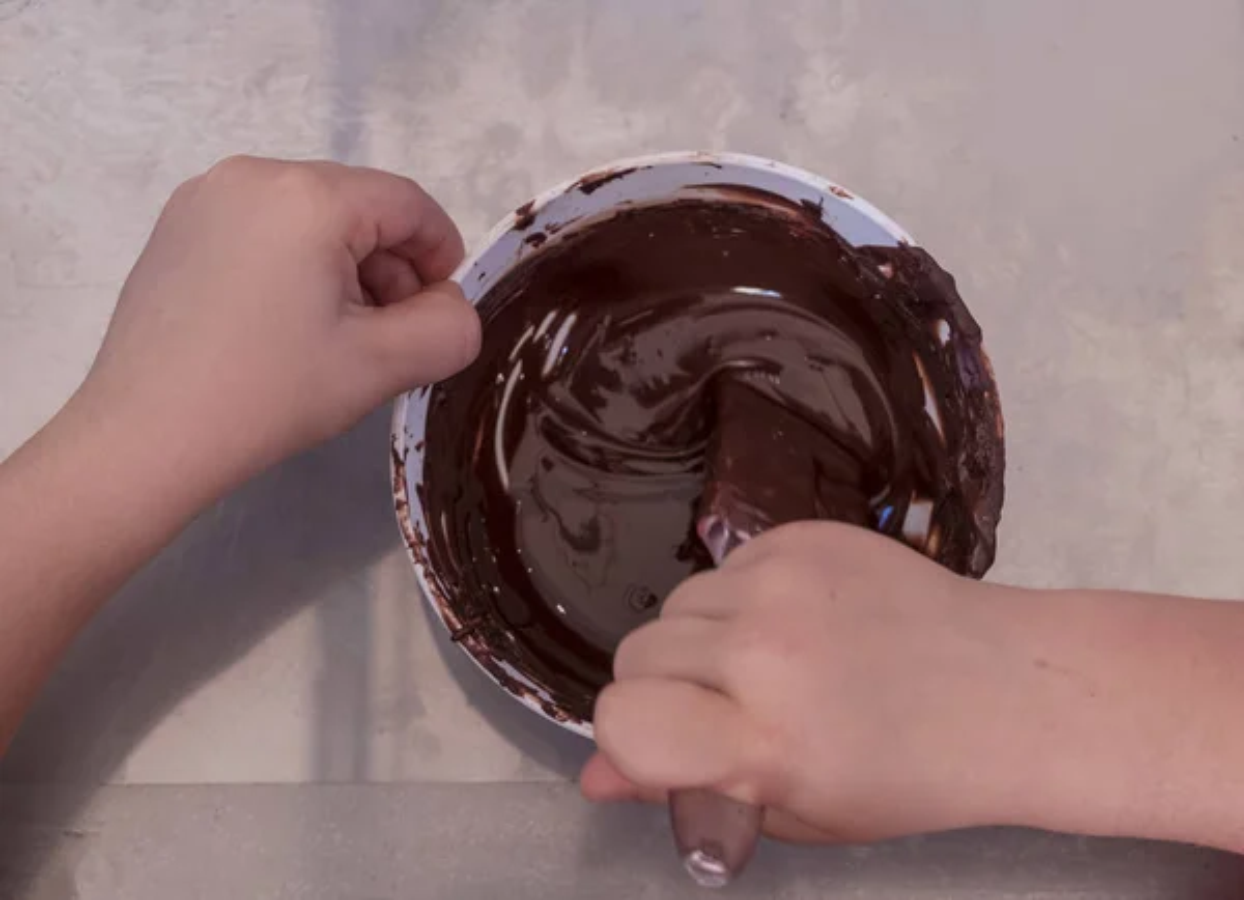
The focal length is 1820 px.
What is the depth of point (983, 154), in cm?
67.4
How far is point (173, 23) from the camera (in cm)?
69.3
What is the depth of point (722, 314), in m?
0.629
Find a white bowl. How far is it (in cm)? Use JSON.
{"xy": [521, 247], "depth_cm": 59.0}
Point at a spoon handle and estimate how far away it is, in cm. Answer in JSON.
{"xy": [699, 809], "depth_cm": 47.3}
